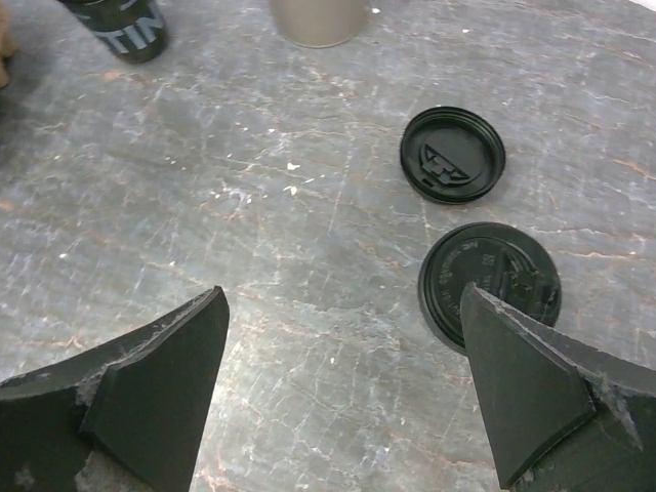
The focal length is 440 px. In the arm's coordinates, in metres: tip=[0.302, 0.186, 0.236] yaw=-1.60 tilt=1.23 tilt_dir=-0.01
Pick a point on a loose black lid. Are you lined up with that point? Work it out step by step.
Loose black lid: at (452, 154)
Going straight down, the gripper lands at: (360, 360)
Gap right in the image ≈ 0.085 m
Gap up in the image ≈ 0.179 m
Image right, in the arm's axes = (cos(yaw), sin(yaw)) = (cos(-1.60), sin(-1.60)) = (-0.029, -1.000)
Image up, in the arm's axes = (-sin(yaw), cos(yaw)) = (1.000, -0.029)
Move = gap right × image right + gap up × image up = 0.085 × (-0.029, -1.000) + 0.179 × (1.000, -0.029) = (0.177, -0.090) m
Goal = tip + move = (0.302, 0.186) + (0.177, -0.090) = (0.479, 0.096) m
Length of the move = √(0.177² + (-0.090)²) = 0.199 m
Lined up (within 0.02 m)? 0.199 ≥ 0.02, so no
